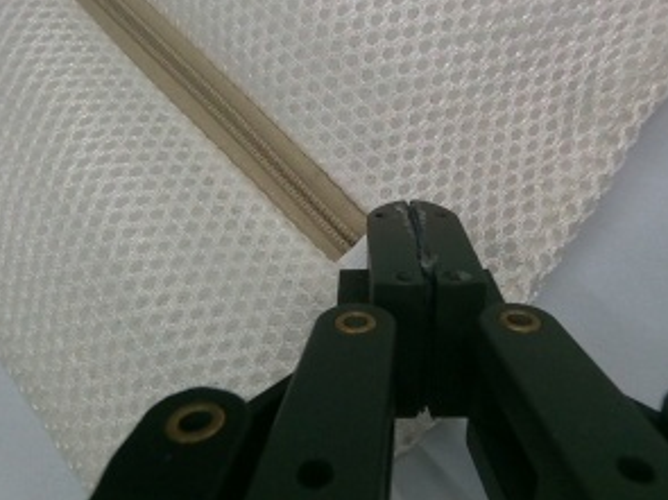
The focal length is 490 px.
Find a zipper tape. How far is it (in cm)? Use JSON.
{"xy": [241, 123], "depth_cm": 11.1}
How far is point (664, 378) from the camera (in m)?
0.10
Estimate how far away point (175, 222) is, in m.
0.10
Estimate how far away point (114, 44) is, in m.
0.12
